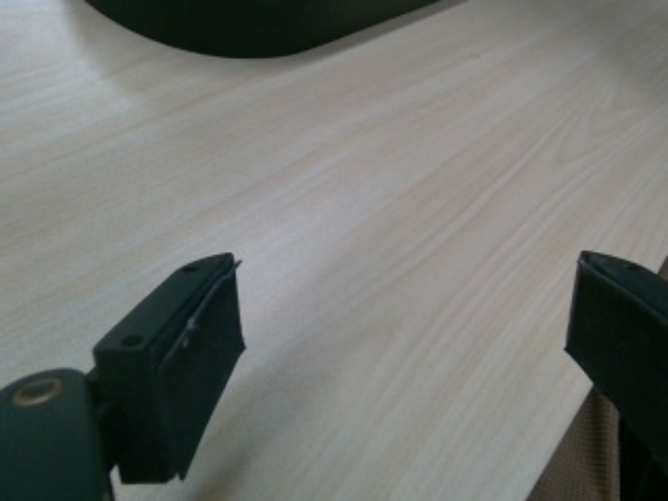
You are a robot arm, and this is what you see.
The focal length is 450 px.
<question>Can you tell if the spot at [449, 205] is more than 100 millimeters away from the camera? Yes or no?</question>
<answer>Yes</answer>
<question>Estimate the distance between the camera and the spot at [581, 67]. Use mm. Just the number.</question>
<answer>287</answer>
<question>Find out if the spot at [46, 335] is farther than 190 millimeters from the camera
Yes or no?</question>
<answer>No</answer>
